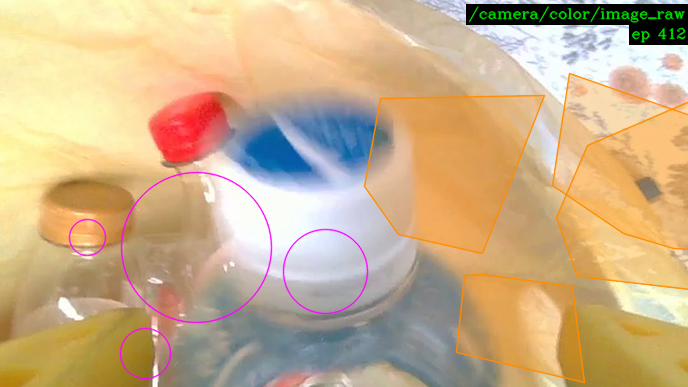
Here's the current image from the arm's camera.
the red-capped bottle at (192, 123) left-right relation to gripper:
Left
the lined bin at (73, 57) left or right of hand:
Left
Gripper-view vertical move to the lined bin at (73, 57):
Up
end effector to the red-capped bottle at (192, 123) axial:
10.6 cm
